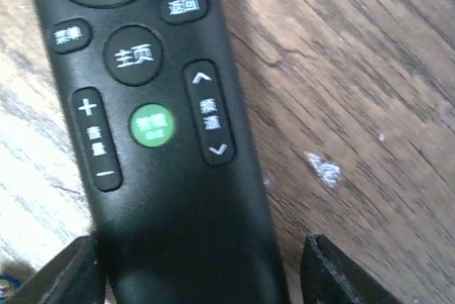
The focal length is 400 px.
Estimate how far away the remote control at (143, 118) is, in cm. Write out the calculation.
Actual size ≈ 3.7 cm
Endpoints: (72, 136), (241, 94)
Size in pixels = sqrt((241 - 72)^2 + (136 - 94)^2) = 174 px
Distance = focal length * actual size / size in pixels = 400 * 3.7 / 174 = 8.5 cm
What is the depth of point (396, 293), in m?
0.10
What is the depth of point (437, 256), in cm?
9.8
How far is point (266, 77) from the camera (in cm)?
9.5
